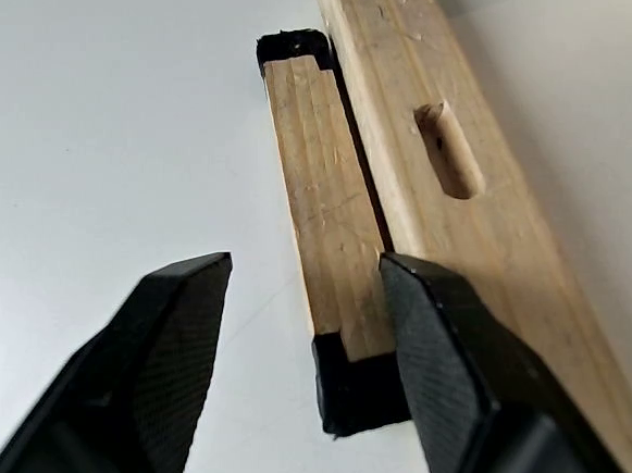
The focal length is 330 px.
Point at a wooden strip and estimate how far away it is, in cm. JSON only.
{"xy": [339, 243], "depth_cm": 11.1}
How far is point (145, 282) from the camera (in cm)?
7.3
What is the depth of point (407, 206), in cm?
10.4
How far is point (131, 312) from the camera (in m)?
0.06
